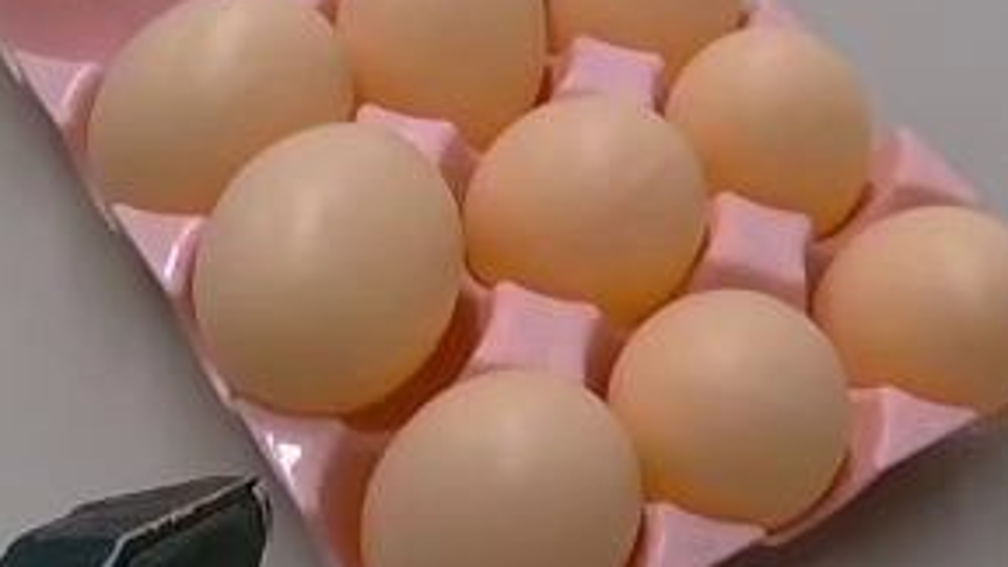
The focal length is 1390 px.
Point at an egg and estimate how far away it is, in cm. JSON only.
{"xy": [505, 495], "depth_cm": 19.4}
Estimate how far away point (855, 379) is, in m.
0.232
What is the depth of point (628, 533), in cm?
20.1
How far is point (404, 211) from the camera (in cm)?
21.5
